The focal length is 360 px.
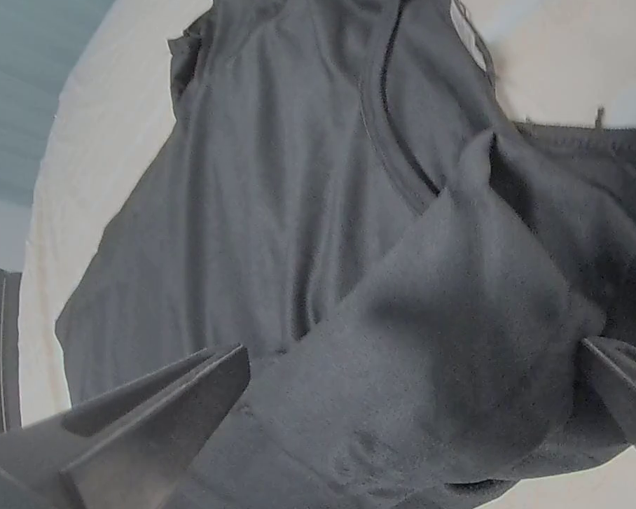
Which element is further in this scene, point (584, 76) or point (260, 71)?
point (260, 71)

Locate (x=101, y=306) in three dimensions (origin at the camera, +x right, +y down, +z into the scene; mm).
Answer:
(-226, 61, 371)

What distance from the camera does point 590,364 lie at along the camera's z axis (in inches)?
3.12

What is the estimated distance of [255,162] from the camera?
0.737 ft

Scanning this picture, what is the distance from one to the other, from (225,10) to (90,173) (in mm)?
381

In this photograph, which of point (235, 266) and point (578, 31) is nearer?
point (578, 31)

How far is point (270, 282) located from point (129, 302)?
0.629 ft

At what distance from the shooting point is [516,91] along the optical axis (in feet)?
0.409

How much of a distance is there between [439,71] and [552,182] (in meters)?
0.080

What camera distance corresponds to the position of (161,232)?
29.7 centimetres

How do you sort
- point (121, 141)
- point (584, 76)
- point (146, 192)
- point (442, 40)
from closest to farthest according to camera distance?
1. point (584, 76)
2. point (442, 40)
3. point (146, 192)
4. point (121, 141)

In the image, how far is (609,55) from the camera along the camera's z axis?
3.82 inches

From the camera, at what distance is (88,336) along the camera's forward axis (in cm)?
39.2

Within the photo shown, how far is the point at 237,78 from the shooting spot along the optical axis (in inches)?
10.05

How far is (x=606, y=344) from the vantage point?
0.253 feet

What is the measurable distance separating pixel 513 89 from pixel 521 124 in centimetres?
1.8

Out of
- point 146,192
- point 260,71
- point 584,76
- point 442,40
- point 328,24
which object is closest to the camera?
point 584,76

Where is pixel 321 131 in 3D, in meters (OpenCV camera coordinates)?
(0.000, -0.066, 0.191)

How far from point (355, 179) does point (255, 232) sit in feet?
0.244

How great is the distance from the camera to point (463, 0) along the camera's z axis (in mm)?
144

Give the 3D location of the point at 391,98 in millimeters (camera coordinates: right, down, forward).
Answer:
(34, -76, 164)

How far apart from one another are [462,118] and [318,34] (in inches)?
4.49

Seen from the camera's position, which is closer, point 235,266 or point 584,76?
point 584,76
